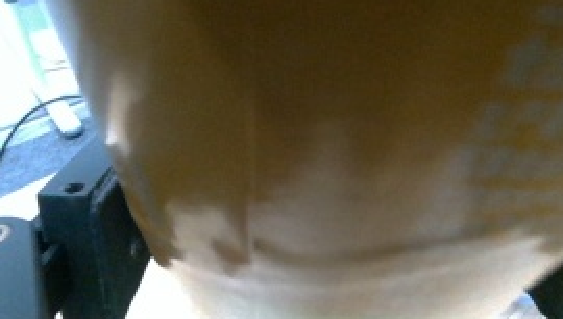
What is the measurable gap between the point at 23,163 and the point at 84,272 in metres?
1.608

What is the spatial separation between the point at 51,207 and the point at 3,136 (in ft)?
5.808

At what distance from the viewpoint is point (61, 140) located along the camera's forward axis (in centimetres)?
155.7

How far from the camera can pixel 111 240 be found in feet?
0.258

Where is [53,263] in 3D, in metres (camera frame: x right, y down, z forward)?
(-0.037, 0.017, 0.073)

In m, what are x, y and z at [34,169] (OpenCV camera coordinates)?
(-0.787, 0.032, 1.447)

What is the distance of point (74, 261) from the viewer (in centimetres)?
7.7

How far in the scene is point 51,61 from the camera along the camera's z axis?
1.990 m

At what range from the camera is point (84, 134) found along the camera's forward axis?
158.1 centimetres

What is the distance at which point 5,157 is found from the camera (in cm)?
149.8

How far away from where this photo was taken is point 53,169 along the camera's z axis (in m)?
1.447

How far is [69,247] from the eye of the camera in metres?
0.076

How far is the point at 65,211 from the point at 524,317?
1.181ft

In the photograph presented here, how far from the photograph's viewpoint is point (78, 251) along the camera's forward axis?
3.00 inches

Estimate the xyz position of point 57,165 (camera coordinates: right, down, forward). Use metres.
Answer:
(-0.719, 0.019, 1.458)
